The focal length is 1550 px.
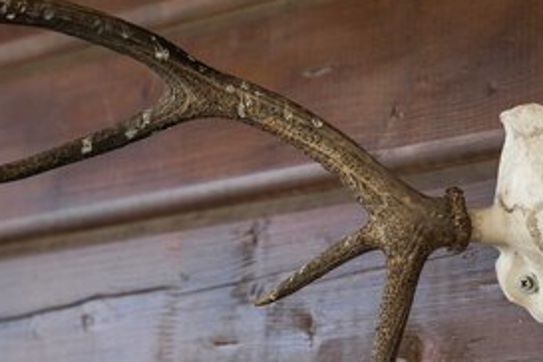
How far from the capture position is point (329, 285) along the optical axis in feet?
4.84

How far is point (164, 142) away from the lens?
1655 mm

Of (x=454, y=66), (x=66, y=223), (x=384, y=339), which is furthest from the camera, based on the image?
(x=66, y=223)

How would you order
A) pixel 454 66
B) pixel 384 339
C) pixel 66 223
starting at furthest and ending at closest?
pixel 66 223 → pixel 454 66 → pixel 384 339

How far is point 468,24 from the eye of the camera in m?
1.43

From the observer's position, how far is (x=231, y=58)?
1.63 meters

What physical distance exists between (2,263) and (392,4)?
0.57 metres

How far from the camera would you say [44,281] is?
5.65 feet

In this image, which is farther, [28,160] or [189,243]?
[189,243]

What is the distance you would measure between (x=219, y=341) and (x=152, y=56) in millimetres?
400

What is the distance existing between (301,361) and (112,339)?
0.26m

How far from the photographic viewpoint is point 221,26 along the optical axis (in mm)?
1645

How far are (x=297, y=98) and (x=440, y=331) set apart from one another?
303mm

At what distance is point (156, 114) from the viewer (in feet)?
4.17

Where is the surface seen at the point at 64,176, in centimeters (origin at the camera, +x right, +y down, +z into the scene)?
(-23, -1, 174)

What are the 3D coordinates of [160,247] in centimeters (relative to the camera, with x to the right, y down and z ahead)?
(-12, 7, 163)

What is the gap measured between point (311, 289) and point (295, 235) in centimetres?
6

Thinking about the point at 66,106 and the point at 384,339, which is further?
the point at 66,106

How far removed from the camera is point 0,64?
1.85 m

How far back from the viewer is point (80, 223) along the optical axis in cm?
171

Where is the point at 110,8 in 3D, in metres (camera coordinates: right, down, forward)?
(-0.18, -0.20, 1.76)

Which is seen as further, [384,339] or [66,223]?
[66,223]

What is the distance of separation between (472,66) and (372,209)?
0.82ft
